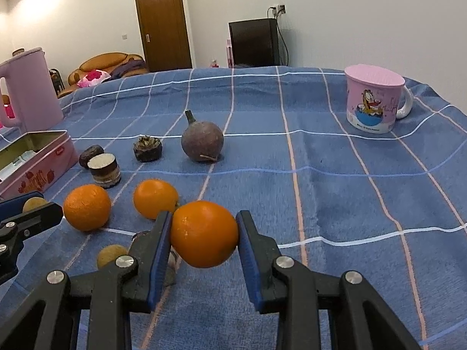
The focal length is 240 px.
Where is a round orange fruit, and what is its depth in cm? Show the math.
Location: (153, 195)
Opposite edges: (134, 206), (176, 189)
Span in pixels = sqrt((176 - 134)^2 + (206 - 189)^2) = 45 px
True span: about 3.9 cm
Depth = focal length * true span / span in pixels = 240 * 3.9 / 45 = 20.8 cm
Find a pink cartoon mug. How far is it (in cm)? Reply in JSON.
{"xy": [376, 88], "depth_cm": 24.7}
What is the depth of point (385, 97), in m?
0.246
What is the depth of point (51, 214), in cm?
14.7
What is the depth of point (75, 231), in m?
0.193
